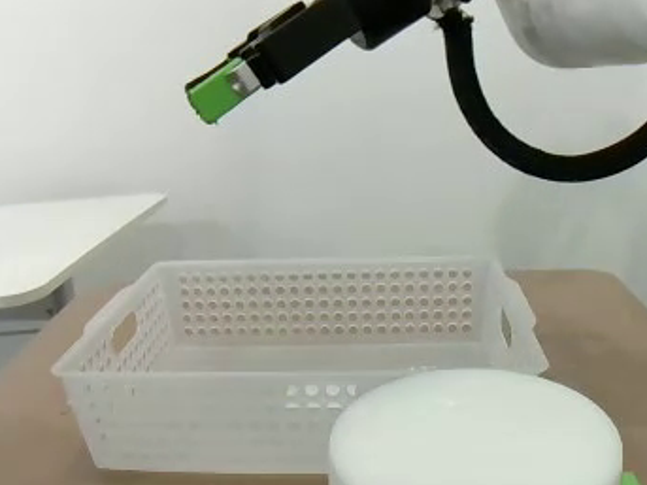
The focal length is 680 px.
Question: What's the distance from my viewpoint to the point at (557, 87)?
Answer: 4.0 feet.

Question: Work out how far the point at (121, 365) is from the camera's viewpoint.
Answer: 1.6 feet.

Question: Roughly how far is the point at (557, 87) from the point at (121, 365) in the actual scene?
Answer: 3.4 feet.

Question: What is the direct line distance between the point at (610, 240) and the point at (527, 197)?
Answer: 0.6 feet.

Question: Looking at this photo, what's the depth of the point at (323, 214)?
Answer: 4.4 feet.

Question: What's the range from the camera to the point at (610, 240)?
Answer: 4.2 feet.

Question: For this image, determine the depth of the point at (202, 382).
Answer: 1.2 feet.

